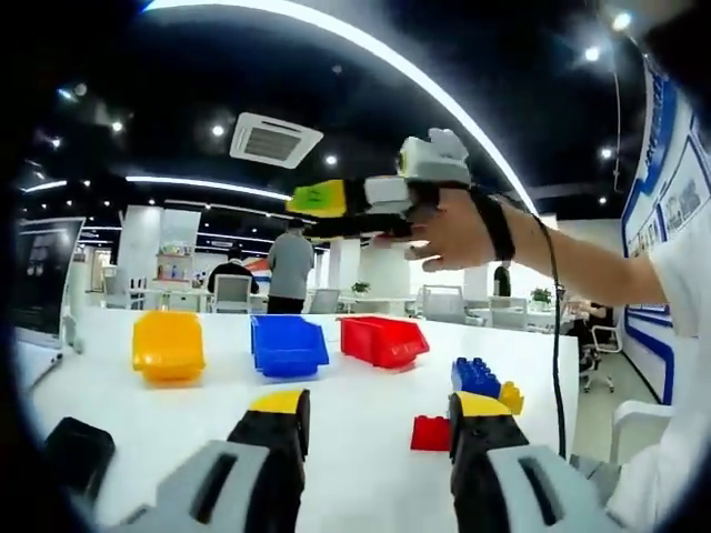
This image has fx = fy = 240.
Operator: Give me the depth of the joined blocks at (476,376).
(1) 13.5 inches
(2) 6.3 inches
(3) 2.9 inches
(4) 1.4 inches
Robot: (2)
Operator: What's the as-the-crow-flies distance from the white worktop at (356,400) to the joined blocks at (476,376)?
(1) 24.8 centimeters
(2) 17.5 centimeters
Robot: (2)
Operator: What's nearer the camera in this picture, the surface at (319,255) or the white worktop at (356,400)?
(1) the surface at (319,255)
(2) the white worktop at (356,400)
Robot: (2)
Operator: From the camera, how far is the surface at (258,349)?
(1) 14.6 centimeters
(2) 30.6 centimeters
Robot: (2)
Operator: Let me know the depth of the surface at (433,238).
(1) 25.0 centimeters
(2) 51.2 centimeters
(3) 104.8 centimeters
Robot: (1)
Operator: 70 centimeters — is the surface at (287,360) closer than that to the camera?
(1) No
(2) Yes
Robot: (2)
